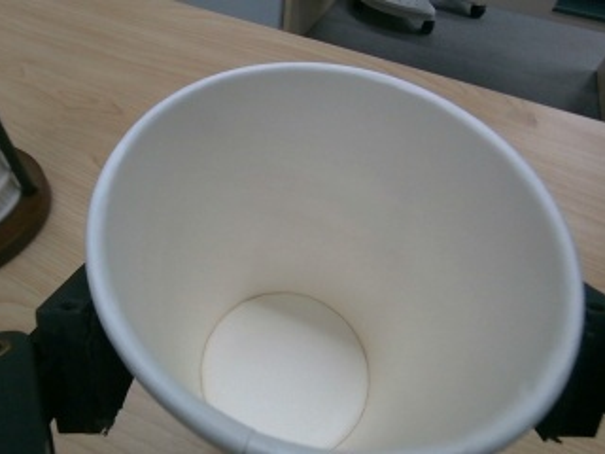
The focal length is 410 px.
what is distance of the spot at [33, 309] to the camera The camera is 0.194 meters from the spot at [33, 309].
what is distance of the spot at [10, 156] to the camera The camera is 0.202 meters from the spot at [10, 156].
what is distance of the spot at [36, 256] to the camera The camera is 0.212 meters from the spot at [36, 256].
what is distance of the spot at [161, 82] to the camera The camera is 0.329 meters from the spot at [161, 82].
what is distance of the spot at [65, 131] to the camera The camera is 0.278 meters from the spot at [65, 131].
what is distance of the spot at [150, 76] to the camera The camera is 0.333 meters from the spot at [150, 76].
